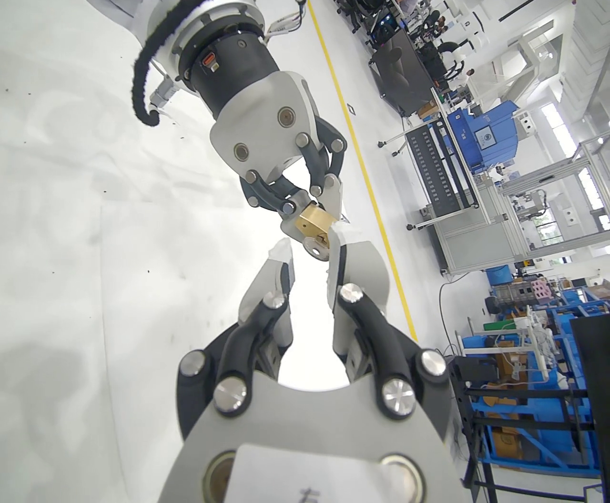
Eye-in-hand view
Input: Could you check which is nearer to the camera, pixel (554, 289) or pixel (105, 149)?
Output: Pretty sure it's pixel (105, 149).
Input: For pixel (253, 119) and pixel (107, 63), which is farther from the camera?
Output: Pixel (107, 63), it's more distant.
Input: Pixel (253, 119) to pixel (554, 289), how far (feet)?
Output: About 22.7 ft, straight-line.
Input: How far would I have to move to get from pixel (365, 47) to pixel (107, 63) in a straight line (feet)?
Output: Close to 17.2 ft.
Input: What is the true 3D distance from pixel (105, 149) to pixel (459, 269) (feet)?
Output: About 11.1 ft, straight-line.
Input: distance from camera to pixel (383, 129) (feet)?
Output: The depth is 10.5 ft.
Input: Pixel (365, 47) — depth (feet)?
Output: 13.3 ft or so.
